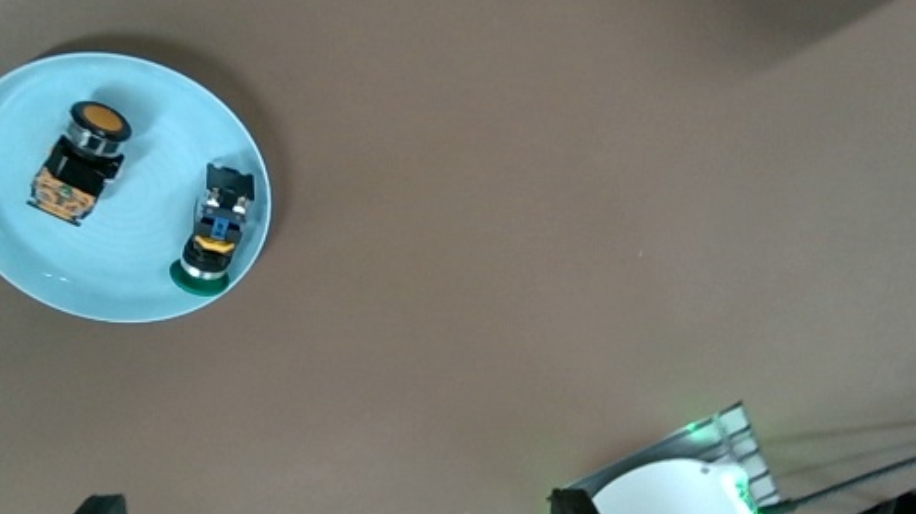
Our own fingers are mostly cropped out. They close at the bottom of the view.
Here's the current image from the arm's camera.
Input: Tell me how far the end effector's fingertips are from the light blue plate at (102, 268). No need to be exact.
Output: Measured at the fingertips, my distance to the light blue plate is 14 inches.
